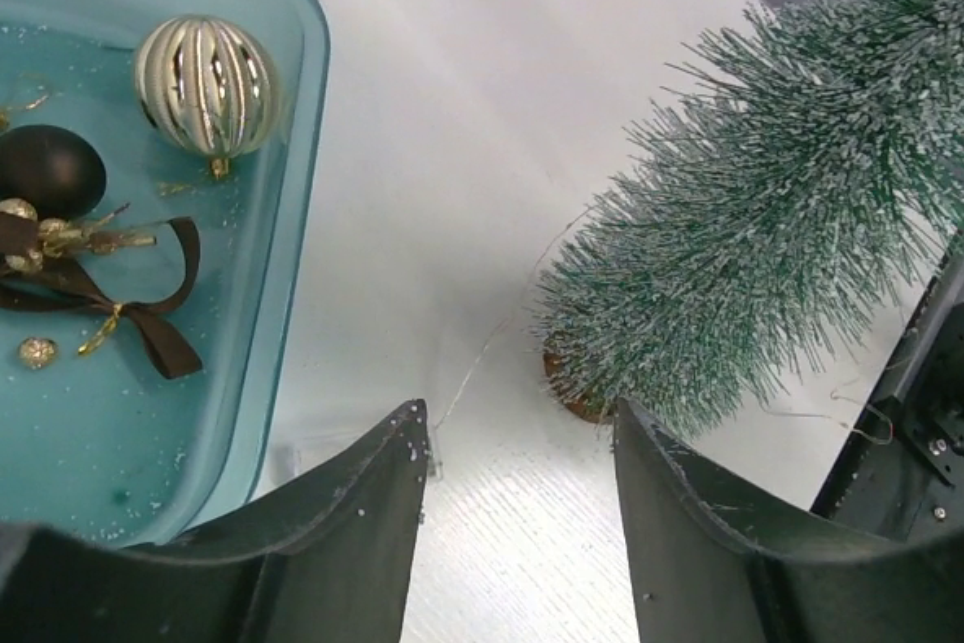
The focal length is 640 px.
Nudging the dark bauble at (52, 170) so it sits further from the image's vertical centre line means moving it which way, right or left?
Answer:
left
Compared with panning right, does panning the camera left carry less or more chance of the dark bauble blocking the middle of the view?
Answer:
more
